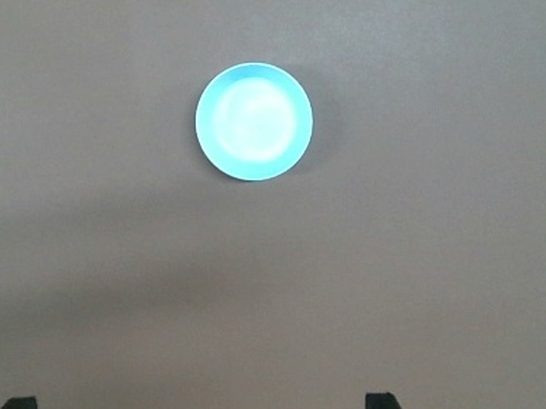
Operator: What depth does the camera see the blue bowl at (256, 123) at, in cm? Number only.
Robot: 60.8
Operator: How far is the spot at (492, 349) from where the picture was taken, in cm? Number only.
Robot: 66.1
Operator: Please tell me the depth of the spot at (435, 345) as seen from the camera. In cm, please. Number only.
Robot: 65.9
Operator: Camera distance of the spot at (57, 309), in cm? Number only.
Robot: 64.4
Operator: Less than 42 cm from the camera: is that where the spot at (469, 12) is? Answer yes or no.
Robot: No.
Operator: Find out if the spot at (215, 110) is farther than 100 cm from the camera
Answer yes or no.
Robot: No.
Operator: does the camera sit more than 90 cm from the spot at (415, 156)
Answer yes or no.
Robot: No.
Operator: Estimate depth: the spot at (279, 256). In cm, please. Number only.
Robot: 63.7
